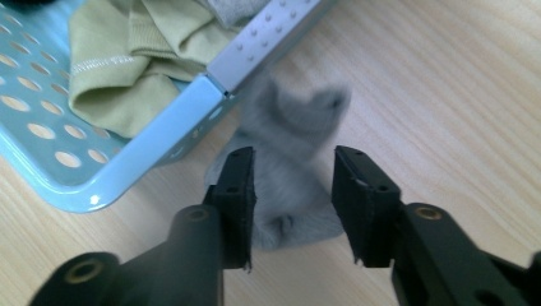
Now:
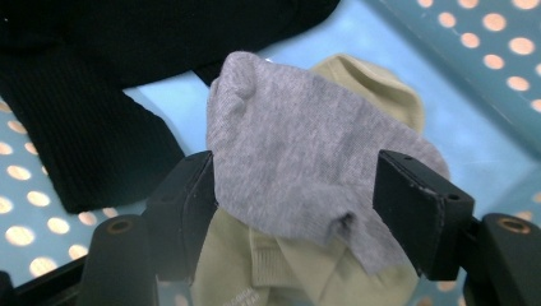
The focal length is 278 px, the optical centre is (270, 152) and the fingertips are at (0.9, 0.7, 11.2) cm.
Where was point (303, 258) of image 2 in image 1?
[170, 21]
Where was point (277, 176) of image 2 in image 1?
out of view
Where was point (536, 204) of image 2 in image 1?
out of view
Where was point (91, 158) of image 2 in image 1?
out of view
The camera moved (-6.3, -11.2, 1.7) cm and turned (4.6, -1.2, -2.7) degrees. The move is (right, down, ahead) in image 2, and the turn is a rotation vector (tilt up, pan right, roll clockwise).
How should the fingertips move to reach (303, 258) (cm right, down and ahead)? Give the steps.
Same point in image 1: (170, 21)
Lens distortion: small
With the camera's turn undone = (170, 21) rotated by (-4.6, 1.2, 2.7) degrees = (185, 44)
Shift in y = 44 − 258 = -214 px
Pixels from centre = 44 − 152 = -108 px
Depth = (focal length × move down − pixels from centre × move ahead) ÷ shift = (278 × (-11.2) − (-108) × 1.7) ÷ (-214) = (-3113.6 − (-183.6)) ÷ (-214) = -2930 ÷ (-214) = 13.7 cm
Right of the camera = (x − centre x) × depth ÷ focal length = (303 − 270) × 13.7 ÷ 278 = 1.6 cm
Down from the camera = (y − centre y) × depth ÷ focal length = (258 − 152) × 13.7 ÷ 278 = 5.2 cm
From the fingertips = (right, down, depth) − fingertips = (1.6, 5.2, 13.7) − (0.9, 0.7, 11.2) = (0.7, 4.5, 2.5) cm
Between the fingers? no
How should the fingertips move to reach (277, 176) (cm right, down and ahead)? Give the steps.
Same point in image 1: out of view, so can't triangulate
Depth by eye ≈ 13.8 cm
Right of the camera = (x − centre x) × depth ÷ focal length = (277 − 270) × 13.8 ÷ 278 = 0.3 cm
Down from the camera = (y − centre y) × depth ÷ focal length = (176 − 152) × 13.8 ÷ 278 = 1.2 cm
From the fingertips = (right, down, depth) − fingertips = (0.3, 1.2, 13.8) − (0.9, 0.7, 11.2) = (-0.6, 0.5, 2.6) cm
Between the fingers? no
